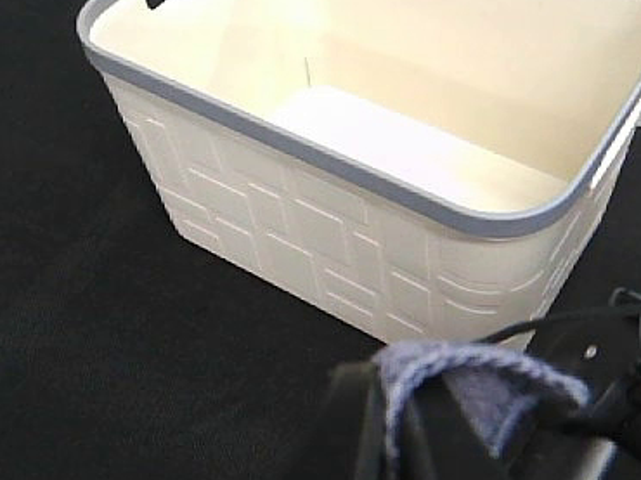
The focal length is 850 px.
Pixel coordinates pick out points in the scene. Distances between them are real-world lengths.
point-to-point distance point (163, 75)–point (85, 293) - 219 millimeters.
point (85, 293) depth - 698 millimeters.
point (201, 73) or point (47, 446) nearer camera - Point (47, 446).
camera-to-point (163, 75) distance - 561 millimeters.
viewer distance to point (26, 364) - 662 millimeters.
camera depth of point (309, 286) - 653 millimeters.
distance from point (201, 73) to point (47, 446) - 310 millimeters.
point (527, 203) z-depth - 712 millimeters.
